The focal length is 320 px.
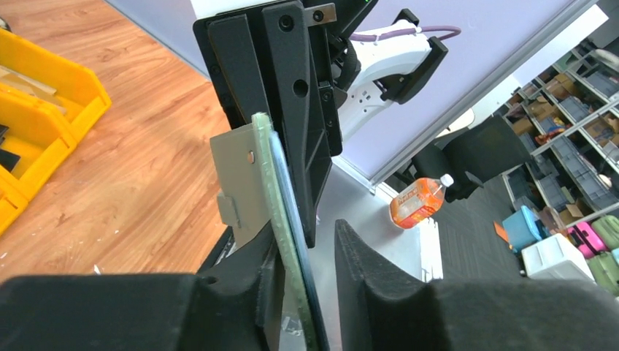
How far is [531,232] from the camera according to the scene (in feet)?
11.015

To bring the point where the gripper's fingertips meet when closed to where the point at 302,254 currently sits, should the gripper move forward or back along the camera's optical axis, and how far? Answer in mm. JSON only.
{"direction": "back", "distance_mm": 47}

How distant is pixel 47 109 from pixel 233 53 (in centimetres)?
45.6

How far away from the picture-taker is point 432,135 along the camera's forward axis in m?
0.851

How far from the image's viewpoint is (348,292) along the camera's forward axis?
6.6 cm

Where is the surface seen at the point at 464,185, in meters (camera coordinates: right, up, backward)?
(1.092, -0.048, -2.292)

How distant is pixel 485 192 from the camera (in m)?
4.073

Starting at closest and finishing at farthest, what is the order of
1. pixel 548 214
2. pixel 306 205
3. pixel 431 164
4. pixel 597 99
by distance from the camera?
pixel 306 205
pixel 431 164
pixel 548 214
pixel 597 99

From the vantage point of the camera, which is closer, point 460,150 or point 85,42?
point 85,42

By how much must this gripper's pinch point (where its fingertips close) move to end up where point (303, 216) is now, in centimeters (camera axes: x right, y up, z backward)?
(-0.5, 0.0, -0.6)

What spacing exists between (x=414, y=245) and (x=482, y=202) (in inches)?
131.08

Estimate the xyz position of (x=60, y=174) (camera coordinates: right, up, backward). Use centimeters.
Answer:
(-39.6, 0.7, -48.5)

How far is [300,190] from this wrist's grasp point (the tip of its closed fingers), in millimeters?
16

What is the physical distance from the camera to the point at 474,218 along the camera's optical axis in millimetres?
3386

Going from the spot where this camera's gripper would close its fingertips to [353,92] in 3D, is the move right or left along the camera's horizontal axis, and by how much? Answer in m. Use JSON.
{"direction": "right", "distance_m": 0.067}

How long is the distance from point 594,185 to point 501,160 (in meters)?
2.261

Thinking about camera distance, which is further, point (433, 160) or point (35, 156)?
point (433, 160)

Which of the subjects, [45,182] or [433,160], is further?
[433,160]

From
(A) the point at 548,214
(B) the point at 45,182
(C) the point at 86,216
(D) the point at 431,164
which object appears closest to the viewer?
(B) the point at 45,182

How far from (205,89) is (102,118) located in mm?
277

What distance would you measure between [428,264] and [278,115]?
2.864 ft

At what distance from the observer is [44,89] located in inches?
21.13

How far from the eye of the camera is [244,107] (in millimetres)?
162

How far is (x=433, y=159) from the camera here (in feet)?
8.097

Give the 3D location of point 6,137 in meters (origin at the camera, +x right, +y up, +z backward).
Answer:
(-0.461, 0.062, -0.466)

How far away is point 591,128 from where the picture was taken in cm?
402.4

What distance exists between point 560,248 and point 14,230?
12.411 ft
